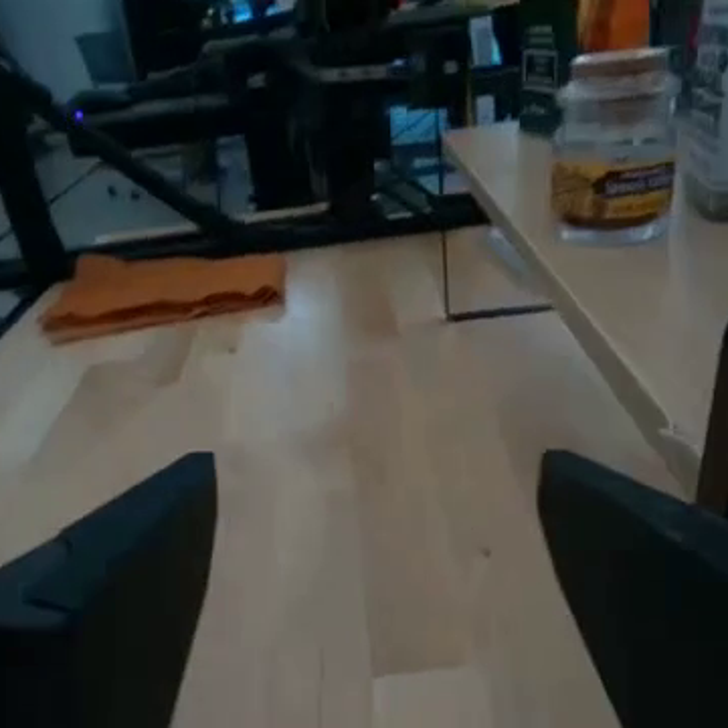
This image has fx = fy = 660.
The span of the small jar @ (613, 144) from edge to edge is four centimetres.
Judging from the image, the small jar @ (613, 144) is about six centimetres long.
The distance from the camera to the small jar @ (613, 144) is twenty-two centimetres.
